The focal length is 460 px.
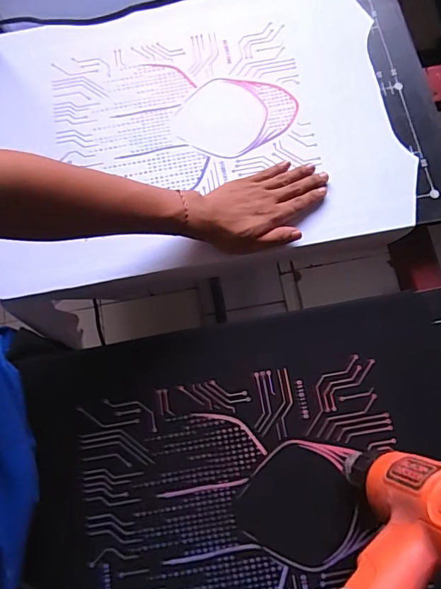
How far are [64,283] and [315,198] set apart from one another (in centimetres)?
33.0

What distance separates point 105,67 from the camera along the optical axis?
0.62 meters

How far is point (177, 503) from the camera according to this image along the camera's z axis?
20.57 inches

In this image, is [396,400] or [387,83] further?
[387,83]

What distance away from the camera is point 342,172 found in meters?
0.58

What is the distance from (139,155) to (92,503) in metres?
0.42

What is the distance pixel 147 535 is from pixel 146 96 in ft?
1.79

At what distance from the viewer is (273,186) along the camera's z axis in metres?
0.56

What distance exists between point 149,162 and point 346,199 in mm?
263

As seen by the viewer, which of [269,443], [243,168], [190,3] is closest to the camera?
[269,443]

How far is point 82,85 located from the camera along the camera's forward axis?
2.040 feet

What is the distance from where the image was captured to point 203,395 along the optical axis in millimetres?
541

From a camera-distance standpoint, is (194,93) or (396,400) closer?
(396,400)

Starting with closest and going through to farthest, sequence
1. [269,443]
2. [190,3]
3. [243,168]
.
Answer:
[269,443] → [243,168] → [190,3]

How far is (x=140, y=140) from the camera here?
1.979 ft

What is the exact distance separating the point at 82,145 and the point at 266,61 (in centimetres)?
28.6

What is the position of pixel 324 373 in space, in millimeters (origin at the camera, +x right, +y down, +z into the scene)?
(117, 83, 537)

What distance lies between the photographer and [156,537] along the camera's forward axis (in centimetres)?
51.9

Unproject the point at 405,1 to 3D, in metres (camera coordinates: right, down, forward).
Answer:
(0.338, -0.545, 0.786)

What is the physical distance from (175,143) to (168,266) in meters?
0.17

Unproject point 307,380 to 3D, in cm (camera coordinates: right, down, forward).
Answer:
(9.8, 9.0, 53.7)

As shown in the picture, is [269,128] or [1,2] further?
[1,2]

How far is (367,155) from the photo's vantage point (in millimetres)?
589
